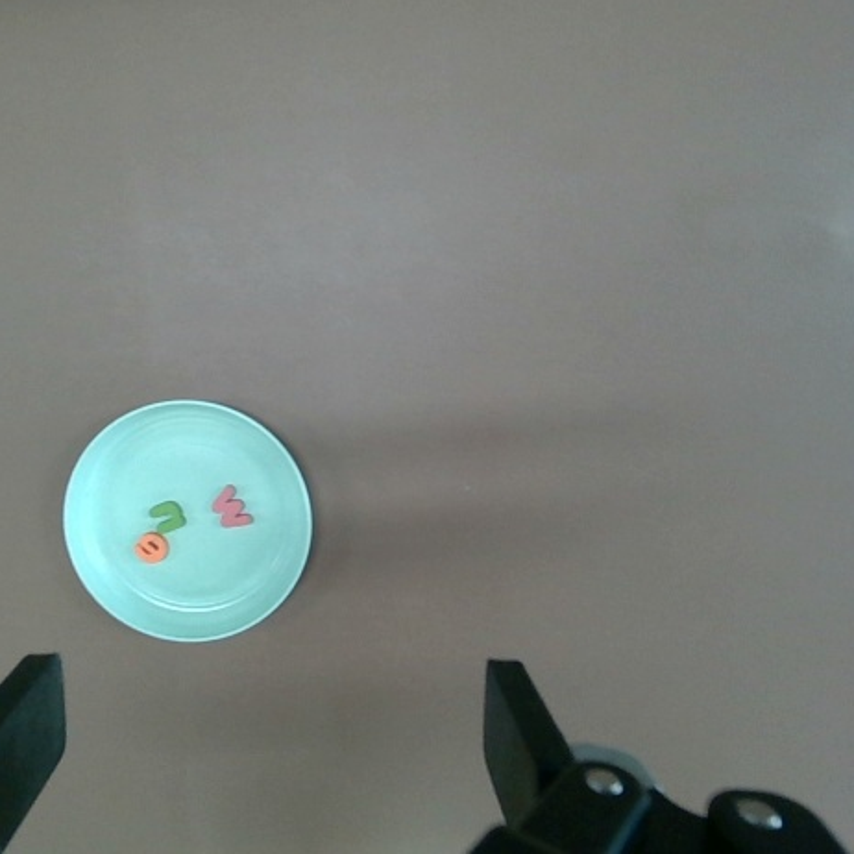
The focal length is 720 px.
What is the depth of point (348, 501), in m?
0.589
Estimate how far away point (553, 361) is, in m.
0.570
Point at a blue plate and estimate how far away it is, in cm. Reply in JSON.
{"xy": [182, 483], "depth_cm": 58.7}
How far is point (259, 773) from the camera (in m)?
0.620
